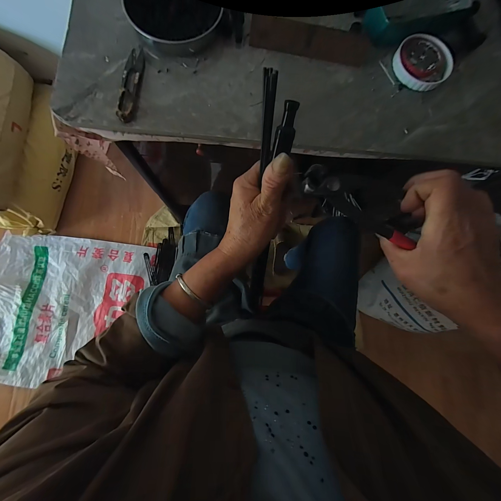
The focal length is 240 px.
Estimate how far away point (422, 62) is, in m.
0.368
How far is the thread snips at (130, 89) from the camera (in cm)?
33.6
